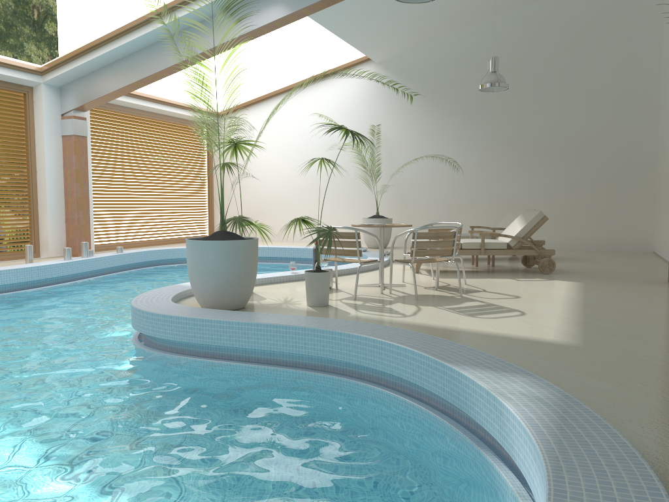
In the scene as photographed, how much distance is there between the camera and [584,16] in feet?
37.6

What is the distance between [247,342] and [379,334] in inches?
42.3

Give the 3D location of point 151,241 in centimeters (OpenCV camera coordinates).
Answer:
(-413, -21, 1310)

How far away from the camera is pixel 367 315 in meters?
5.01

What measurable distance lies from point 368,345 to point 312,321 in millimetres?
620

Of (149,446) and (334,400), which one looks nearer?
(149,446)

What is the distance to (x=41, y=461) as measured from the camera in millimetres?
2757

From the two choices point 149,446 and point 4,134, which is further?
point 4,134

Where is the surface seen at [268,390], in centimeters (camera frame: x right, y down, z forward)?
(-43, 92, 380)

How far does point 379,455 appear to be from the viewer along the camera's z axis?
282cm

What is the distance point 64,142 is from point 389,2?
6304 millimetres

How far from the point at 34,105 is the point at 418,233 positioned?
7.88 meters

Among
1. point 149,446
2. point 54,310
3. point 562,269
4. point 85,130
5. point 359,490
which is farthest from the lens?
point 85,130

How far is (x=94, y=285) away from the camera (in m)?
8.73

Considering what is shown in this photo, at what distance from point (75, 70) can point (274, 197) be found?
18.8ft

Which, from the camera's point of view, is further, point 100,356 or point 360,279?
point 360,279

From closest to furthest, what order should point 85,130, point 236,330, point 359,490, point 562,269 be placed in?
1. point 359,490
2. point 236,330
3. point 562,269
4. point 85,130

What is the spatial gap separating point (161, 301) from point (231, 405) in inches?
81.5

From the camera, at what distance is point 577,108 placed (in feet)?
38.1

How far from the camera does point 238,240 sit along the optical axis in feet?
16.7

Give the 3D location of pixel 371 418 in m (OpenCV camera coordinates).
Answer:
(0.21, 0.95, 3.31)

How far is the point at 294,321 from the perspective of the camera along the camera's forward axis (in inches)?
172

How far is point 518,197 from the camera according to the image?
12.2 meters
